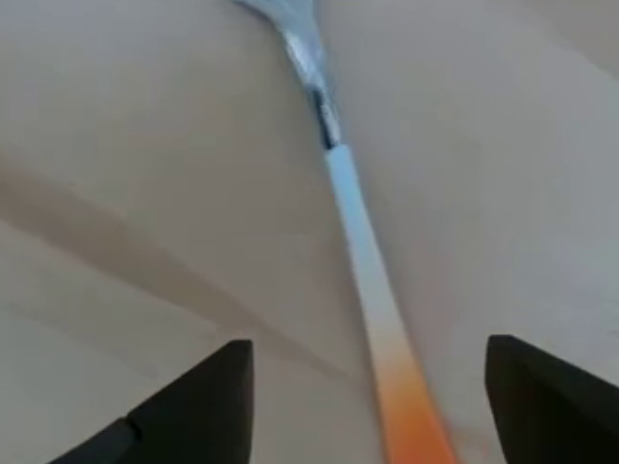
Question: distance the surface at column 461, row 280 and the surface at column 193, row 65
Report lengths in centimetres. Answer in a sentence.
Answer: Going straight from the surface at column 461, row 280 to the surface at column 193, row 65 covers 7.9 cm.

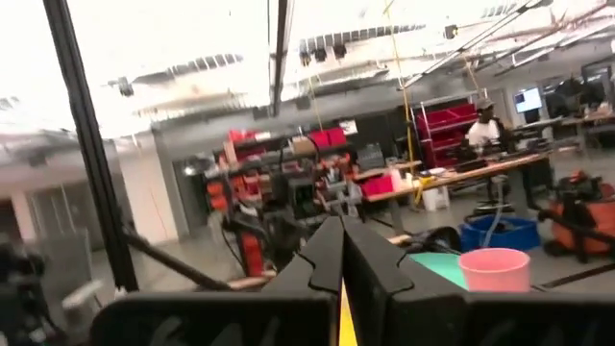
Question: distance the surface at column 355, row 50 and the surface at column 127, row 37
Report lengths in centimetres. Answer in a sentence.
Answer: Going straight from the surface at column 355, row 50 to the surface at column 127, row 37 covers 292.3 cm.

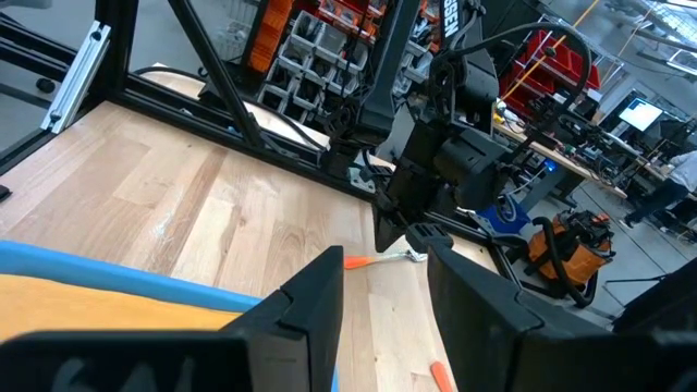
Question: distance the surface at column 381, row 367 and the surface at column 119, row 141
Report lengths in centimetres. Answer in a sentence.
Answer: Going straight from the surface at column 381, row 367 to the surface at column 119, row 141 covers 43.3 cm.

